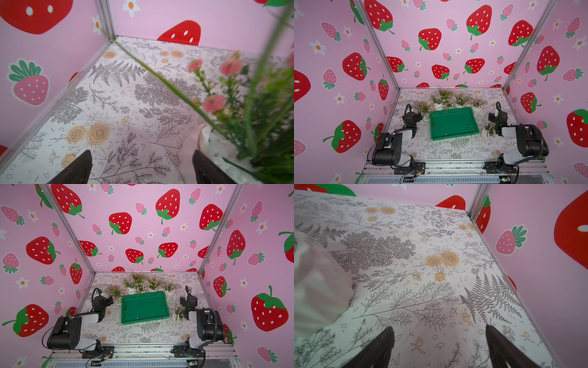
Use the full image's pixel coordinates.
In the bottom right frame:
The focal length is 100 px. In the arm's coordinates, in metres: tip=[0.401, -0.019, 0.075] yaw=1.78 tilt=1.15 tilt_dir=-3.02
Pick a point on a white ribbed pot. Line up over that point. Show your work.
White ribbed pot: pixel (317, 287)
Spot straight below the gripper: (431, 342)
Gap right in the picture ≈ -0.126 m
Gap up in the picture ≈ 0.034 m
Picture right, in the arm's axes = (cos(yaw), sin(yaw)) = (cos(1.78), sin(1.78)) = (-0.208, 0.978)
Picture up, in the arm's axes = (-sin(yaw), cos(yaw)) = (-0.978, -0.208)
Move = gap right × picture right + gap up × picture up = -0.126 × (-0.208, 0.978) + 0.034 × (-0.978, -0.208) = (-0.007, -0.130) m
Goal = tip + move = (0.401, -0.019) + (-0.007, -0.130) = (0.394, -0.149) m
Length of the move = √((-0.007)² + (-0.130)²) = 0.130 m
Lined up before the move (within 0.02 m)? 0.130 ≥ 0.02, so no
